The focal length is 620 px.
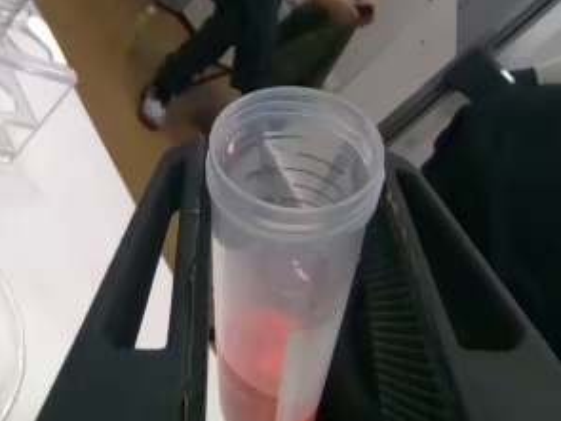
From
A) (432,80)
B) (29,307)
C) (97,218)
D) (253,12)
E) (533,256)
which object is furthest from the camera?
(253,12)

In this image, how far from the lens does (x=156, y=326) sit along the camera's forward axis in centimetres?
36.6

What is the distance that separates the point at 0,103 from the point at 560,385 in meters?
0.363

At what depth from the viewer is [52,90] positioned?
1.468 feet

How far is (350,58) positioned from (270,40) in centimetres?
98.0

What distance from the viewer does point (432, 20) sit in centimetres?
185.8

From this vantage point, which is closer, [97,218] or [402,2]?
[97,218]

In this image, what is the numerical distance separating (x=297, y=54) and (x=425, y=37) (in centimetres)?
60.3

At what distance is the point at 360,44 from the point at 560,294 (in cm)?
249.2

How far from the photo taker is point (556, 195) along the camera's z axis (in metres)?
0.770

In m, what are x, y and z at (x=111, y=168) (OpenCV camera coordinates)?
(-0.125, -0.031, 0.446)

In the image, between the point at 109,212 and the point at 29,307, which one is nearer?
the point at 29,307

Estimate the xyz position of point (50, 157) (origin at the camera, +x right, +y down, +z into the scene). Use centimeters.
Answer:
(-15.3, -3.6, 40.0)

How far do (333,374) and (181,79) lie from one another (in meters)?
1.518

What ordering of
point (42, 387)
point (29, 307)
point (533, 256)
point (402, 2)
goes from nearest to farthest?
point (42, 387) → point (29, 307) → point (533, 256) → point (402, 2)

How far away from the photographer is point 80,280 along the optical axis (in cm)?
34.5

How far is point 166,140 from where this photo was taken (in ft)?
7.337

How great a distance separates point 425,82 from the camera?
1850 millimetres

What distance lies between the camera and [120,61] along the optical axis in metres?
2.401

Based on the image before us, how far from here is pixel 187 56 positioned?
7.155ft

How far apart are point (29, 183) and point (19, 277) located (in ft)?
0.248

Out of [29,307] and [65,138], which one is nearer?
[29,307]

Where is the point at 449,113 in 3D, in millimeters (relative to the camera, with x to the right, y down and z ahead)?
(511, -296, 1907)
